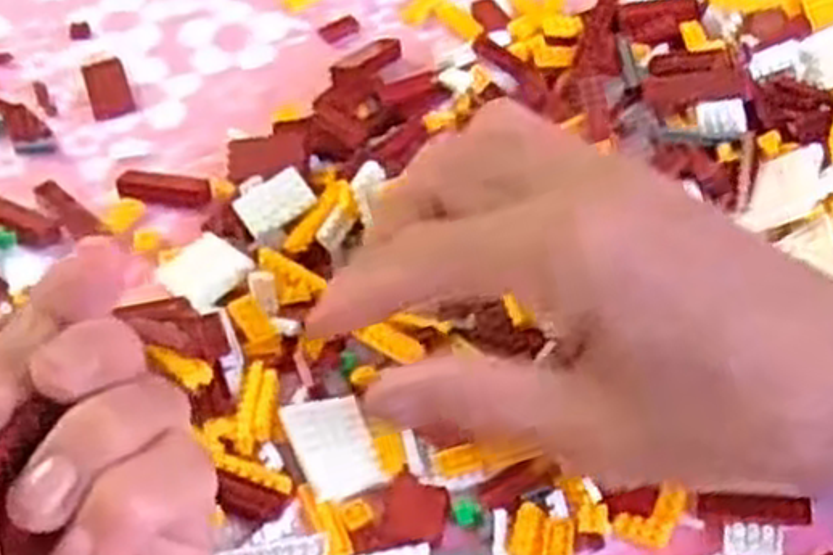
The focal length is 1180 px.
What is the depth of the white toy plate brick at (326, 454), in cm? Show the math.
Endpoints: (313, 400), (354, 495)
Physical size ≈ 3.0 cm
Apparent size = √((354 - 313)² + (495 - 400)²) = 103 px
Distance = focal length · physical size / apparent size = 1180 · 3.0 / 103 = 34.4 cm
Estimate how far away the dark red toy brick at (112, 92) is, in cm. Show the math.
Endpoints: (99, 59), (117, 118)
Physical size ≈ 2.4 cm
Apparent size = √((117 - 99)² + (118 - 59)²) = 62 px
Distance = focal length · physical size / apparent size = 1180 · 2.4 / 62 = 45.7 cm
